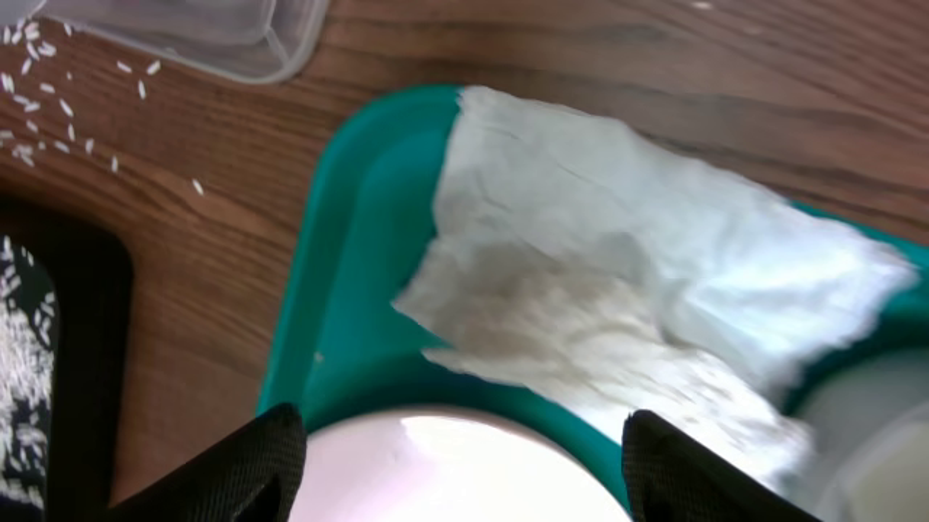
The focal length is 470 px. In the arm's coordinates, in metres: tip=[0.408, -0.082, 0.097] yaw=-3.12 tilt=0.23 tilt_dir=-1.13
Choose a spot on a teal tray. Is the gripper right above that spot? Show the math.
Teal tray: at (350, 369)
Going straight down, the gripper lands at: (486, 294)
Offset right in the picture ≈ -0.059 m
Offset up in the picture ≈ -0.041 m
Picture right, in the arm's axes = (cos(yaw), sin(yaw)) = (cos(-3.12), sin(-3.12)) = (-1.000, -0.022)
Picture up, in the arm's axes = (-sin(yaw), cos(yaw)) = (0.022, -1.000)
Move = offset right * picture right + offset up * picture up = -0.059 * (-1.000, -0.022) + (-0.041) * (0.022, -1.000) = (0.058, 0.042) m
New position = tip + move = (0.408, -0.082) + (0.058, 0.042) = (0.466, -0.040) m
Distance to move = sqrt(0.058^2 + 0.042^2) = 0.072 m
Lined up (within 0.02 m)? 0.072 >= 0.02, so no
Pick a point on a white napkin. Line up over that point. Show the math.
White napkin: at (765, 283)
Going straight down, the gripper lands at: (486, 294)
Offset right in the picture ≈ 0.100 m
Offset up in the picture ≈ 0.010 m
Picture right, in the arm's axes = (cos(yaw), sin(yaw)) = (cos(-3.12), sin(-3.12)) = (-1.000, -0.022)
Picture up, in the arm's axes = (-sin(yaw), cos(yaw)) = (0.022, -1.000)
Move = offset right * picture right + offset up * picture up = 0.100 * (-1.000, -0.022) + 0.010 * (0.022, -1.000) = (-0.100, -0.012) m
New position = tip + move = (0.408, -0.082) + (-0.100, -0.012) = (0.308, -0.094) m
Distance to move = sqrt((-0.100)^2 + (-0.012)^2) = 0.101 m
Already lined up (within 0.02 m)? 0.101 >= 0.02, so no
